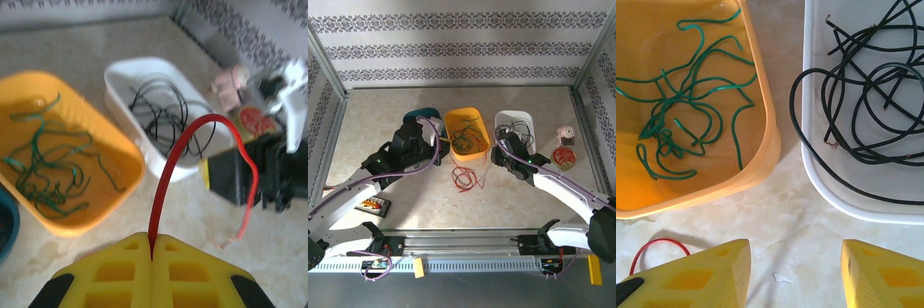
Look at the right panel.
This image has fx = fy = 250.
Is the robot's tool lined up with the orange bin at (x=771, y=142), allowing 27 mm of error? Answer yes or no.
yes
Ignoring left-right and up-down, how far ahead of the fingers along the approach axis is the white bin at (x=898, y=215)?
around 4.6 cm
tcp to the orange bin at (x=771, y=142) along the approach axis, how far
around 9.5 cm
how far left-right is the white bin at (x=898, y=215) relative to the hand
right 5.9 cm
